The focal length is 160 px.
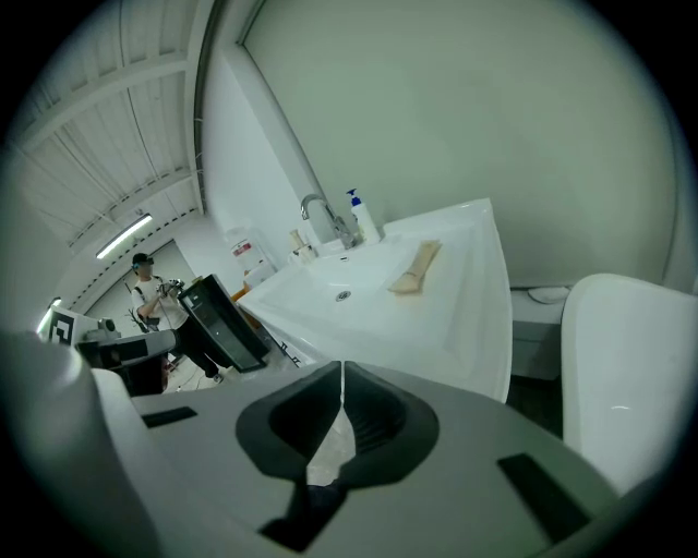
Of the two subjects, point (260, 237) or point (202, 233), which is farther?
point (202, 233)

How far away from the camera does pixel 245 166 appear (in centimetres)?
94.2

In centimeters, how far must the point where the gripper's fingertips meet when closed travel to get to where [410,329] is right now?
10.8

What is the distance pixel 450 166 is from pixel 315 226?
2.259ft

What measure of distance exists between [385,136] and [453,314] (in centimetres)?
68.6

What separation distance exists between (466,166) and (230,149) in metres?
1.585

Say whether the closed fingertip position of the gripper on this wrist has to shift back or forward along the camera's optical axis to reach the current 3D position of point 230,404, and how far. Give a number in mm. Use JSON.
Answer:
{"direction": "back", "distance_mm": 54}

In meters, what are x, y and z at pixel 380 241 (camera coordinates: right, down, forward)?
(0.113, -0.134, 0.558)

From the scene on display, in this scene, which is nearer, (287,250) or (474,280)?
(474,280)

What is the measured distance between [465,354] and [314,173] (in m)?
1.018

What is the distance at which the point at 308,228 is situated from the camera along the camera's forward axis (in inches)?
34.99

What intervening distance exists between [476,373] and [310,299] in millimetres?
717

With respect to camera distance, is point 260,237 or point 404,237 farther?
point 260,237

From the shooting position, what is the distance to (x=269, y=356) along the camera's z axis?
1572 millimetres

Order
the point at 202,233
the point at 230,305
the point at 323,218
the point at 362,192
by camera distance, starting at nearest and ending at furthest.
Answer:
the point at 362,192 → the point at 323,218 → the point at 230,305 → the point at 202,233

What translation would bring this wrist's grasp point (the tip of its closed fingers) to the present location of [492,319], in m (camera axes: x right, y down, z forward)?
(0.147, -0.014, 0.020)

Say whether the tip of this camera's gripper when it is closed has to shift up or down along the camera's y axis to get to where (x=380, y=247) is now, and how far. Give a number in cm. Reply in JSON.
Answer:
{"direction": "up", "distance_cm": 15.9}

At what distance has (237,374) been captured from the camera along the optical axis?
150.8cm

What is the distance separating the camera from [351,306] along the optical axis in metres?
0.566

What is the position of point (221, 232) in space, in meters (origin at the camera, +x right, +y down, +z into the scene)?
(-2.650, -0.996, 2.919)

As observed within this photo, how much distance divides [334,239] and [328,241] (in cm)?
4.1

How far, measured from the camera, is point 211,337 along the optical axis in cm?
130.2

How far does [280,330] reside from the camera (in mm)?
320

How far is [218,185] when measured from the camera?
1580 mm

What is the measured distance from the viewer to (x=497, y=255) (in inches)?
7.94

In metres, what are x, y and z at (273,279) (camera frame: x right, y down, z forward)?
(-0.412, -0.001, 0.868)

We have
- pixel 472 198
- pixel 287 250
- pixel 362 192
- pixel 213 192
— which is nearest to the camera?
pixel 472 198
